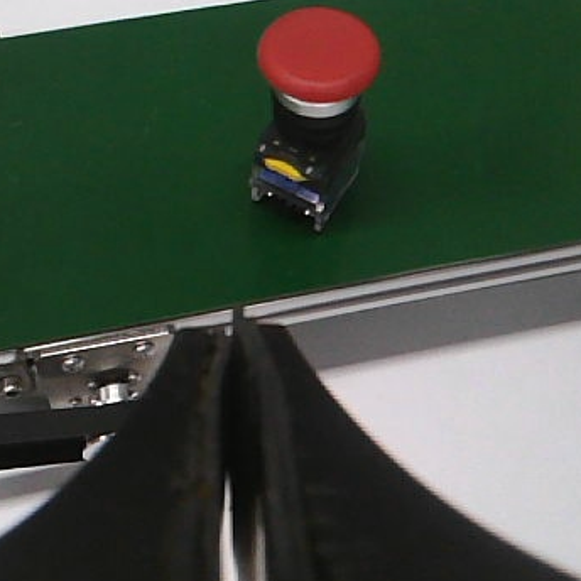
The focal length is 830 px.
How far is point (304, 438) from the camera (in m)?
0.09
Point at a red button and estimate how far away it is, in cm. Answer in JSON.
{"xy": [320, 54], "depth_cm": 24.9}
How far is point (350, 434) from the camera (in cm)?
8.6
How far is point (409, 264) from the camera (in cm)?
29.8
